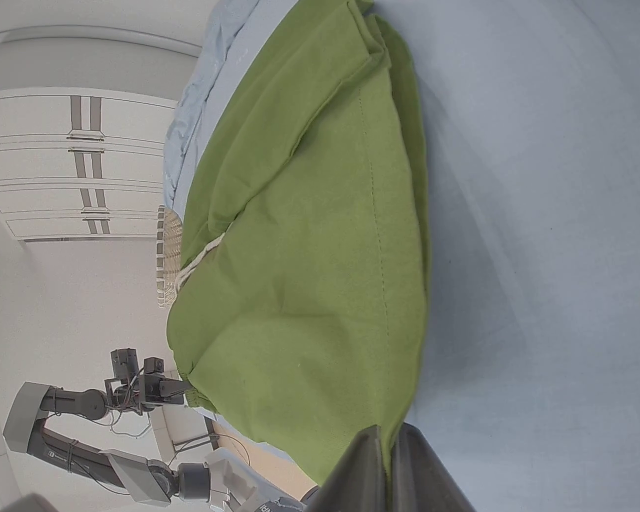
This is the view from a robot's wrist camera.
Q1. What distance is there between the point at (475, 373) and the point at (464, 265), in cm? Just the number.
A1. 4.7

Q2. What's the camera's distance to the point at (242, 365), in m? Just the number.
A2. 0.229

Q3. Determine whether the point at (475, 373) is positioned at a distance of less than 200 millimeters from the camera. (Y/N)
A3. Y

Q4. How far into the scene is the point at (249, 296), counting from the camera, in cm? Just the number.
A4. 23.0

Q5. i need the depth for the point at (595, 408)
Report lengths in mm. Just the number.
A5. 45

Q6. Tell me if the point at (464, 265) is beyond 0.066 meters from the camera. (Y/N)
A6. Y

